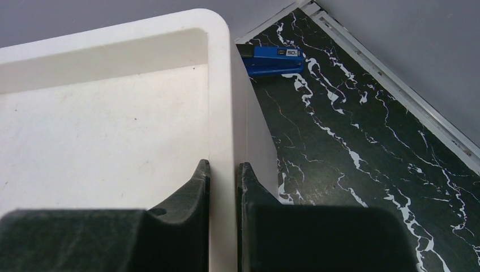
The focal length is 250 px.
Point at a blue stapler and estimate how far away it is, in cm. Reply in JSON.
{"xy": [269, 60], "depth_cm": 42.3}
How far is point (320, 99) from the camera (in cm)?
41.3
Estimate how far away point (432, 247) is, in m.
0.315
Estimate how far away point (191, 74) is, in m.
0.193
